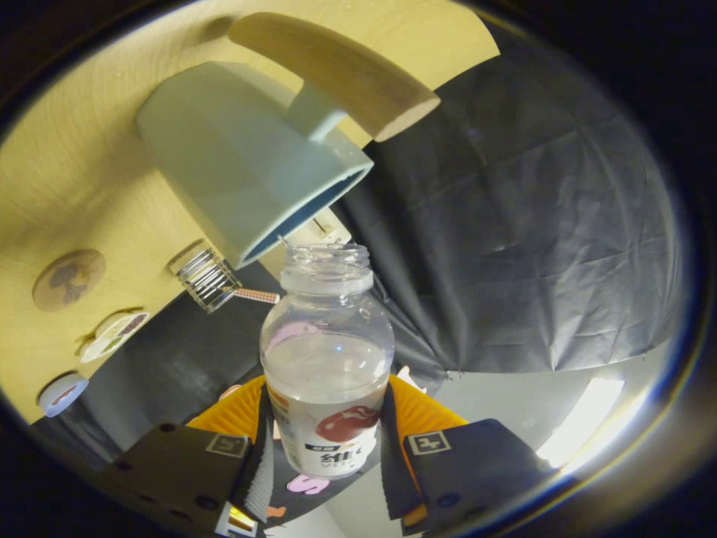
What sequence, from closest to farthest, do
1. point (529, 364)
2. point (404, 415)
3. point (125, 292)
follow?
point (404, 415)
point (125, 292)
point (529, 364)

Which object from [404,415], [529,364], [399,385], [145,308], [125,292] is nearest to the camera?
[404,415]

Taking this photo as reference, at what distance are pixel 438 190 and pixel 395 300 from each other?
79.3 cm

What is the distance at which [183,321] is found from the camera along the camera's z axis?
629mm

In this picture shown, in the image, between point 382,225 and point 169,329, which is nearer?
point 169,329

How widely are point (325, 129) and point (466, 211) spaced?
0.945 meters

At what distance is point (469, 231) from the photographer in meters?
0.929

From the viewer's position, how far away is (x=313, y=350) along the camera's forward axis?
0.087 metres

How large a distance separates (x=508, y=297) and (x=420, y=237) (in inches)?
20.80

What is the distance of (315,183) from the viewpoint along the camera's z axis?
69 millimetres

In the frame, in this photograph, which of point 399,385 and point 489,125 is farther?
point 489,125

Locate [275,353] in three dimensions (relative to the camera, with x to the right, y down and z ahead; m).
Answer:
(-0.033, 0.039, 0.089)

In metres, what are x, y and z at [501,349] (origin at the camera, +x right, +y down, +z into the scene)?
(0.829, 0.504, 1.154)

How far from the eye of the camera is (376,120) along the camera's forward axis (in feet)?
0.181

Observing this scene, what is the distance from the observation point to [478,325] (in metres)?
1.185

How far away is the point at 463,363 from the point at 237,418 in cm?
167.0

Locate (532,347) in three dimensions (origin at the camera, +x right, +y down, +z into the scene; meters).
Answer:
(0.944, 0.453, 0.999)

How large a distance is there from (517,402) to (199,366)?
5.794 ft

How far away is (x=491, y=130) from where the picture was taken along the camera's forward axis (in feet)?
1.951

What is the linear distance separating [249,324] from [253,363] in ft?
0.525

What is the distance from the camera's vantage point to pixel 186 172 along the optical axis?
0.066 metres

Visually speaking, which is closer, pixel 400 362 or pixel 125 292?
pixel 125 292

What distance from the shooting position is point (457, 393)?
146.2 centimetres
